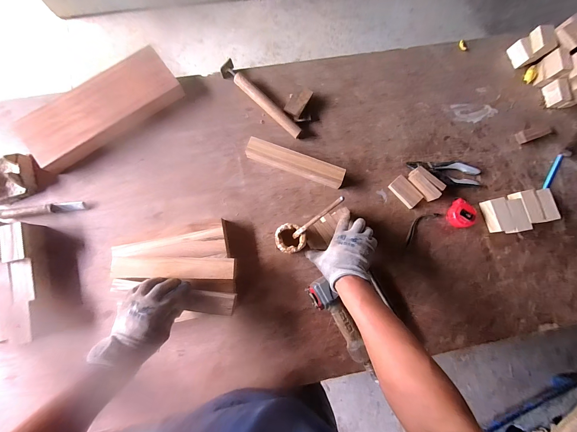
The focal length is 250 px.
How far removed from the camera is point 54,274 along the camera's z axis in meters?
0.571

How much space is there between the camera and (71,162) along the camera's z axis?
0.604 metres

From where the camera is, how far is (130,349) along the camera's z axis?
401 millimetres

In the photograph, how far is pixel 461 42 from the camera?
0.708 meters

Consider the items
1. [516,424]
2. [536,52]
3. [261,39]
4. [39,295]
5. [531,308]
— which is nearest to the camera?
[39,295]

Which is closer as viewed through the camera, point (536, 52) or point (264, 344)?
point (264, 344)

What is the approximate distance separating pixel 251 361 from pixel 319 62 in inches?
31.04

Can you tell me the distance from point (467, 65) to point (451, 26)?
1237mm

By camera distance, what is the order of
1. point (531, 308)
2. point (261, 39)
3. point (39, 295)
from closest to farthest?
point (39, 295), point (531, 308), point (261, 39)

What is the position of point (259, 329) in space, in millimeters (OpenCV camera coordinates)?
(-68, 269, 580)

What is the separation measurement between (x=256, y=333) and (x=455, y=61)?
0.916 meters

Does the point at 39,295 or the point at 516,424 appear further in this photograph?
the point at 516,424

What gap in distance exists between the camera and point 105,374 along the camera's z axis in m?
0.363

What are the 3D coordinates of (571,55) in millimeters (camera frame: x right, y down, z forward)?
(748, -426, 649)

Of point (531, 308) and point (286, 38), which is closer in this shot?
point (531, 308)

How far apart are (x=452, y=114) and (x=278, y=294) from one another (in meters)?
0.681

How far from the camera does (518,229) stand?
614mm

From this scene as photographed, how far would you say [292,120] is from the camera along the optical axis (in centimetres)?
64.8

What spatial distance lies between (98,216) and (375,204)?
2.277 ft

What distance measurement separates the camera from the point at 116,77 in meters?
0.614

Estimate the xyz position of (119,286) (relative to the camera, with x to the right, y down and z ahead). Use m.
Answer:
(-0.357, 0.148, 0.518)

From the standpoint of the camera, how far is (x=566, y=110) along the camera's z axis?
27.06 inches

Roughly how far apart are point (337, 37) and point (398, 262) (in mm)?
1520
